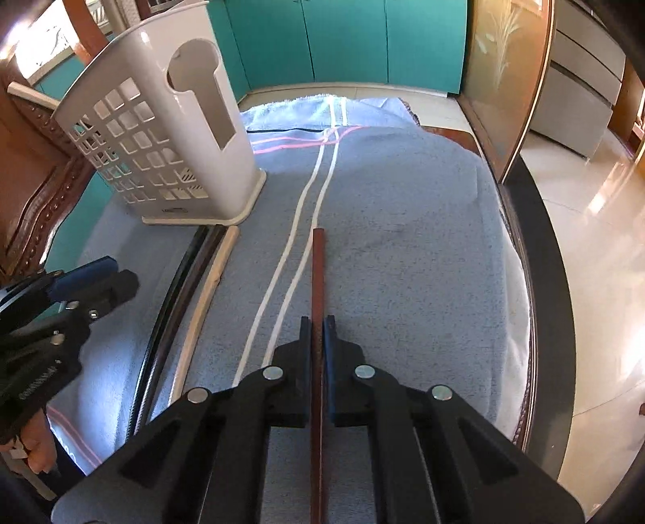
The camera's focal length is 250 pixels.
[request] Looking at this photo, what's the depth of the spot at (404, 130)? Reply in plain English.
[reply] The estimated depth of the spot at (404, 130) from the camera is 16.1cm.
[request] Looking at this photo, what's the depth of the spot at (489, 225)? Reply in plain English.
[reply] The estimated depth of the spot at (489, 225) from the camera is 12.6cm.
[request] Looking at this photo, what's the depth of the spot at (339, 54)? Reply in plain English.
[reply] The estimated depth of the spot at (339, 54) from the camera is 97.5cm.
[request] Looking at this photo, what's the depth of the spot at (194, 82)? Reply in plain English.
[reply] The estimated depth of the spot at (194, 82) from the camera is 9.9cm.
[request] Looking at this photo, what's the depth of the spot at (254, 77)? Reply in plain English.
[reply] The estimated depth of the spot at (254, 77) from the camera is 115.8cm.
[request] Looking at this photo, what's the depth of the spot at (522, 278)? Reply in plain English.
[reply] The estimated depth of the spot at (522, 278) from the camera is 12.0cm.
